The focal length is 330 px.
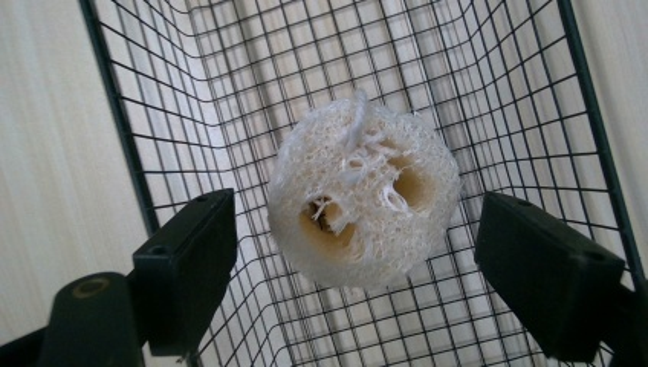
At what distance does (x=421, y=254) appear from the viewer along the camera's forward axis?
0.360 feet

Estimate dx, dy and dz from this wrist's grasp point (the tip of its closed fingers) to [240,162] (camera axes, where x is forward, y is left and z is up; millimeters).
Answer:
(77, 56, 18)

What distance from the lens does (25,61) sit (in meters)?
0.198

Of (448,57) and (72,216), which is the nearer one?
(448,57)

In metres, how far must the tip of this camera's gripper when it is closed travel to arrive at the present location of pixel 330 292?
0.094

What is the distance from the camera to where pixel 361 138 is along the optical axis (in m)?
0.097

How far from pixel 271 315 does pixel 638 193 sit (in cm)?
20.7

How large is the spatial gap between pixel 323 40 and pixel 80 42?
0.473ft

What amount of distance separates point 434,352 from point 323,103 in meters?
0.153

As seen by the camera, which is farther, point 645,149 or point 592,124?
point 645,149

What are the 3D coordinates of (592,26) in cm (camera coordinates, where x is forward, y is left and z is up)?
(17.1, -13.9, 8.1)

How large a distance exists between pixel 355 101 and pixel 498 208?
0.159ft

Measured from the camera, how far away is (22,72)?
0.650 feet

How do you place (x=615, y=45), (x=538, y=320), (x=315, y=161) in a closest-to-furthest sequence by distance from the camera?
1. (x=538, y=320)
2. (x=315, y=161)
3. (x=615, y=45)

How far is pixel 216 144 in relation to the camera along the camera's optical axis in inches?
7.49

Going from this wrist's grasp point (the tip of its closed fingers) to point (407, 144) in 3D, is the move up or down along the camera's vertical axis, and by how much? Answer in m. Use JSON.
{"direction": "up", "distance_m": 0.018}

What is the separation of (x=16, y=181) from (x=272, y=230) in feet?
0.644

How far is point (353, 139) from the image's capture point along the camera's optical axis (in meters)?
0.095

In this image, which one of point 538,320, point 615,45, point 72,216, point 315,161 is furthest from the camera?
point 72,216

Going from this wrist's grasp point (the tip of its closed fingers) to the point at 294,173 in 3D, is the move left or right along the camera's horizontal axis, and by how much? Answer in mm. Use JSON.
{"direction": "left", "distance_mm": 17}

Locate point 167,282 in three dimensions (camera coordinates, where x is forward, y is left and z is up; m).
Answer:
(0.063, 0.030, -0.019)

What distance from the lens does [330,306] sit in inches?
7.41

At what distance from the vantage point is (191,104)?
190 mm

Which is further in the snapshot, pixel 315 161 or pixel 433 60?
pixel 433 60

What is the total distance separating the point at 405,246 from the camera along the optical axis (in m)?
0.108

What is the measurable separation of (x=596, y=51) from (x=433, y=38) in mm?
83

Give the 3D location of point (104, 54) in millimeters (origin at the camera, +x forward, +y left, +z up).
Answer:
(109, 72, 43)
